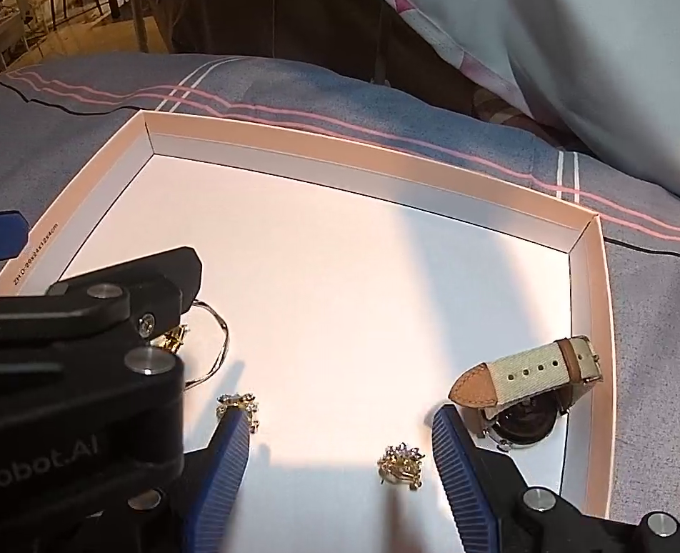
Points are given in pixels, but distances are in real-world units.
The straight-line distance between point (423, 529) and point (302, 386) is 8 cm.
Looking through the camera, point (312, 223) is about 25 cm away.
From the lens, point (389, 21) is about 46 cm away.
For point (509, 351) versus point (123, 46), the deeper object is point (123, 46).
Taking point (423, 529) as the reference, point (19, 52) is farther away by 219 cm.
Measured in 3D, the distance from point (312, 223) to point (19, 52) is 362 cm.
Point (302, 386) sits 19 cm from the camera.
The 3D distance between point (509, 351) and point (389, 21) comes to 43 cm.
